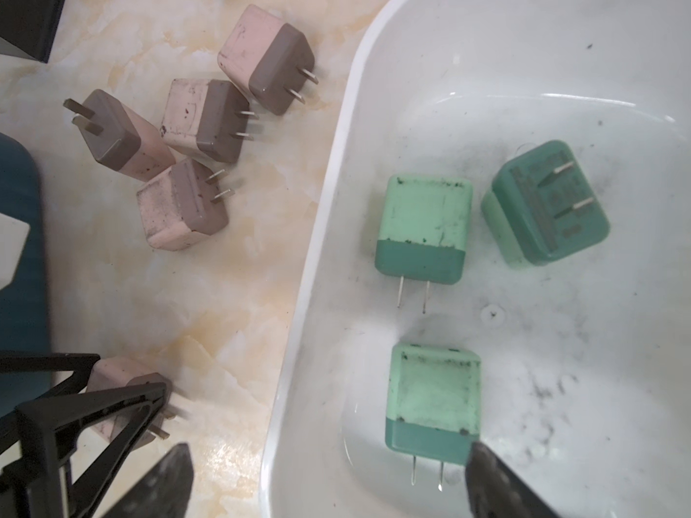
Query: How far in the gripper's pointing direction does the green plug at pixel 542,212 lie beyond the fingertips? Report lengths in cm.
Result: Along where the gripper points, the separation between its tips and the green plug at pixel 542,212 is 6.5 cm.
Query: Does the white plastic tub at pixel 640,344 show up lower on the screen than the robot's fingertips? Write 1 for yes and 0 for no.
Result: 0.
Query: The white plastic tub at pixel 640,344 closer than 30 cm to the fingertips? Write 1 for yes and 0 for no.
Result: 1
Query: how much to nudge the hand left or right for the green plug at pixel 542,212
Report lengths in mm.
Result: Measured left/right from the fingertips, the green plug at pixel 542,212 sits 81 mm right.
